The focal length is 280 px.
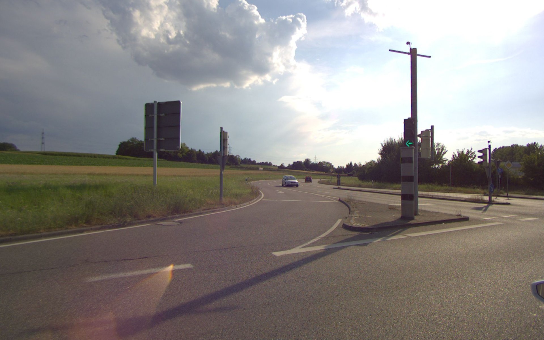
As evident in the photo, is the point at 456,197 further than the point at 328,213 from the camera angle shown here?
Yes

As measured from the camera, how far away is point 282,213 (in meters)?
10.6

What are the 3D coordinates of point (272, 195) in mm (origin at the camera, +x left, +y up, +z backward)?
(110, -1508, -18900)

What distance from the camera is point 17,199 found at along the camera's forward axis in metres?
8.83

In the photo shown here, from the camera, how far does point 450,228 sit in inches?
322

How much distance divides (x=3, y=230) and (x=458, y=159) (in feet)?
163

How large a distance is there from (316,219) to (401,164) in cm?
346

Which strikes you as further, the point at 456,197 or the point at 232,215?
the point at 456,197

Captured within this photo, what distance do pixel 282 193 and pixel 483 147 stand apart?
13676 millimetres

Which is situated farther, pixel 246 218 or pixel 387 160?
pixel 387 160

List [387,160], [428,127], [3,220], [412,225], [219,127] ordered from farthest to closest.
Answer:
[387,160], [219,127], [428,127], [412,225], [3,220]

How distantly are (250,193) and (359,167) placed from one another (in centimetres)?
5996

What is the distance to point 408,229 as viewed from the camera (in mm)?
7839

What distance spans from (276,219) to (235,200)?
495 centimetres

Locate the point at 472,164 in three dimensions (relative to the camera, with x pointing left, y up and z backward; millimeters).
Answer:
(-28554, 1020, -40154)

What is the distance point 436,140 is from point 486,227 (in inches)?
1791

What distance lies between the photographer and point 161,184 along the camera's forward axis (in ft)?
47.8

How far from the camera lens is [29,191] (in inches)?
375

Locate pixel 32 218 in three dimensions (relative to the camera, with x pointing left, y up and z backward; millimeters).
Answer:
(5978, -1094, -6908)

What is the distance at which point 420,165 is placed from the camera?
1797 inches

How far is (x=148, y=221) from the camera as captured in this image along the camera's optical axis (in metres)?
8.40

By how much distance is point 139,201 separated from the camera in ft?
29.1

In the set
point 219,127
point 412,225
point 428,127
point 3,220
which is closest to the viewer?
point 3,220
